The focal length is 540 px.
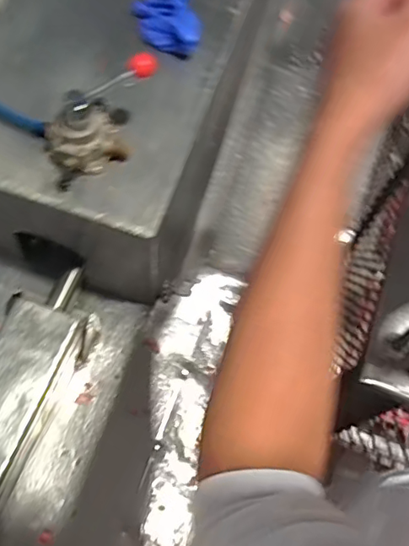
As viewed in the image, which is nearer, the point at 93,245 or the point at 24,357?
the point at 24,357

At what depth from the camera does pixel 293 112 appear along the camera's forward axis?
37.68 inches

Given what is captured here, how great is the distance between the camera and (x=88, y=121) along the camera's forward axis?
1.874 feet

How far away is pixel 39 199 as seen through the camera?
598mm

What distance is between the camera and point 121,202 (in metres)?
0.61

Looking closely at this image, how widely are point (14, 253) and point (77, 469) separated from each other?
0.33 meters

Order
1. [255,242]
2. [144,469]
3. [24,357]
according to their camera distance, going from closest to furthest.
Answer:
[24,357]
[144,469]
[255,242]

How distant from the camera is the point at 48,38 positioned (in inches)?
26.59

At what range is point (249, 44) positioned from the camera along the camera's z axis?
3.312ft

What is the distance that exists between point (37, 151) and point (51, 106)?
6.6 cm

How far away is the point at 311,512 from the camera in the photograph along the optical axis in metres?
0.26

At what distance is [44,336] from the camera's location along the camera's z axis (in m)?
0.64

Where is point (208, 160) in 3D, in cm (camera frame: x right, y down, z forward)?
(0.4, -17.5, 86.8)

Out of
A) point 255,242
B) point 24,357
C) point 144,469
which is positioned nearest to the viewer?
point 24,357

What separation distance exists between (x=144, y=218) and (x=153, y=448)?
31.1 cm

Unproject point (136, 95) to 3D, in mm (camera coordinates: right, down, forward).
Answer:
(-83, -210, 652)

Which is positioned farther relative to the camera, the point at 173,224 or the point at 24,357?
the point at 173,224

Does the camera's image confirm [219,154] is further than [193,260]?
Yes

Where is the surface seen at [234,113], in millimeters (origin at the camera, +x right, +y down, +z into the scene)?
(46, -266, 937)

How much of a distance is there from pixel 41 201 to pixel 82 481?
358 mm

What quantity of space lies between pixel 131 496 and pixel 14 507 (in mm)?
147

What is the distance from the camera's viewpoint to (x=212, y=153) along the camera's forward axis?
2.861ft

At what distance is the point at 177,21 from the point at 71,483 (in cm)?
59.4
